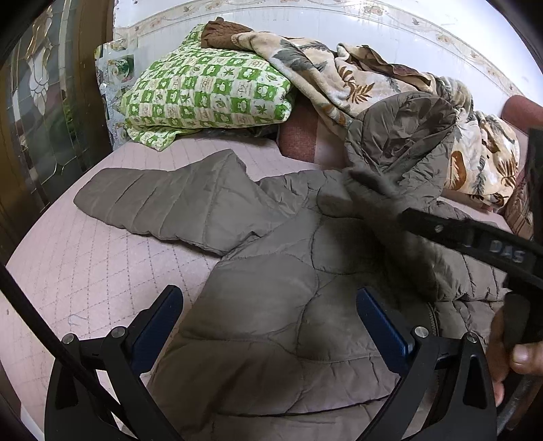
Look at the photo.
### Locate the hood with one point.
x=404, y=132

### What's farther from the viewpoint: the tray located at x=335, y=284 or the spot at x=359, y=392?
no tray in view

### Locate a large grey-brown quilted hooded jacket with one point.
x=271, y=288

